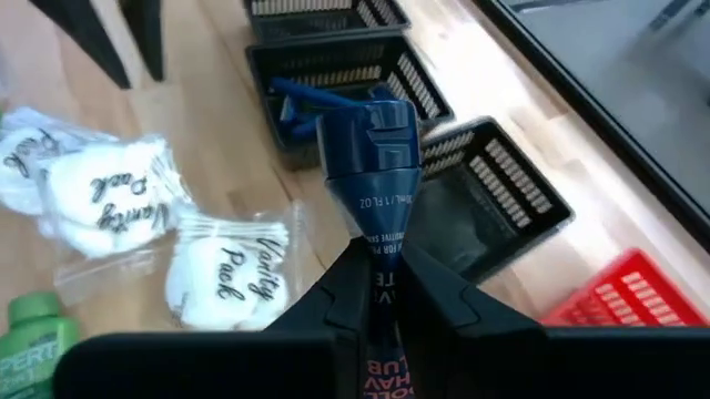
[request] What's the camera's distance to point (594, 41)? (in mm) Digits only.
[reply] 2117
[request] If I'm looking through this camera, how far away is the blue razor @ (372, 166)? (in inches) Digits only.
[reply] 4
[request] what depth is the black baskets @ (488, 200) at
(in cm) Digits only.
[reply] 33
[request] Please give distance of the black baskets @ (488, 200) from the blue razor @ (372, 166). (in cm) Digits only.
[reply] 27
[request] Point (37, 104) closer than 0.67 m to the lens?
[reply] yes
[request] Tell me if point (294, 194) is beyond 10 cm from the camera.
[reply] yes
